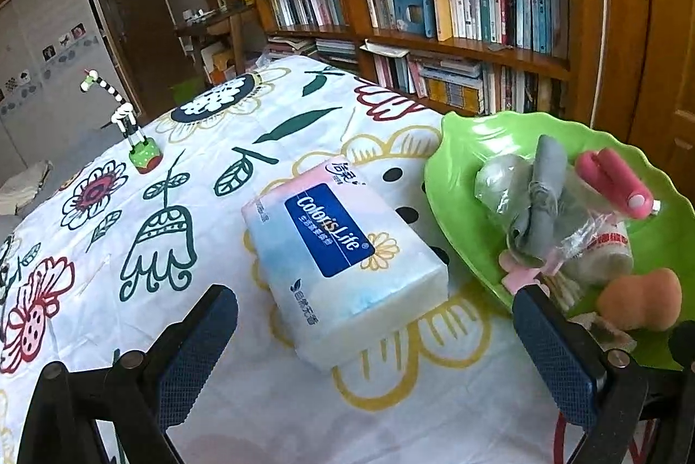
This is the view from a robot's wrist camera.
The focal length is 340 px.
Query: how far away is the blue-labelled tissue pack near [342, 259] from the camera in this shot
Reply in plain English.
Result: Close to 17.9 cm.
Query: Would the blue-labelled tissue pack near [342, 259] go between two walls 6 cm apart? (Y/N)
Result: N
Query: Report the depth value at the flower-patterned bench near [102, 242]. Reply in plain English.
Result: 29.1 cm, roughly.
